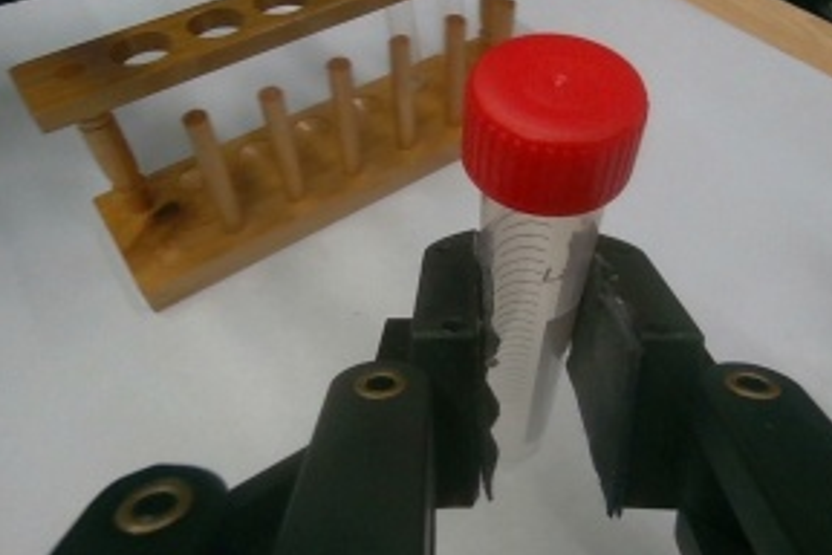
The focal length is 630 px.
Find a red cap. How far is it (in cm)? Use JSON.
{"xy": [556, 102], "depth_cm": 5.7}
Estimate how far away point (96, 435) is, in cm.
22.9
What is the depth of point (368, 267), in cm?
28.1
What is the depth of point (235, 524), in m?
0.06
